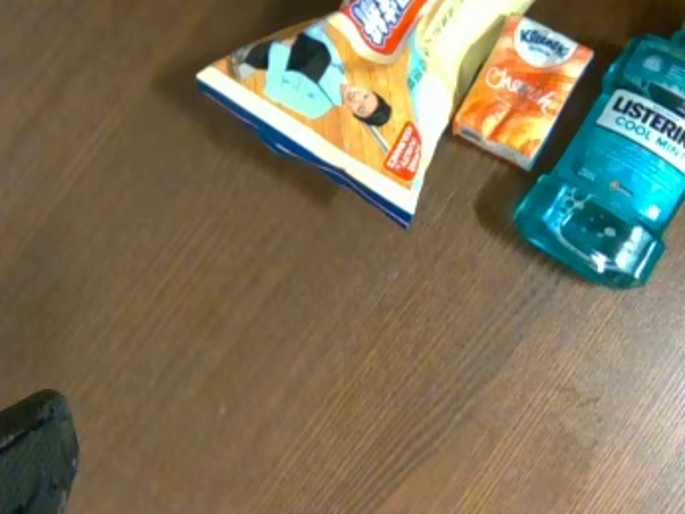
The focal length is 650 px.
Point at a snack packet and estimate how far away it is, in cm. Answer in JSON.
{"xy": [535, 66], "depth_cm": 36.5}
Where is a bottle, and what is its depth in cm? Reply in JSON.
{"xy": [596, 211], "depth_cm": 34.3}
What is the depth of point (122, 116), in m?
0.410
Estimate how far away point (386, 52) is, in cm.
33.8
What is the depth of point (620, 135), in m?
0.348
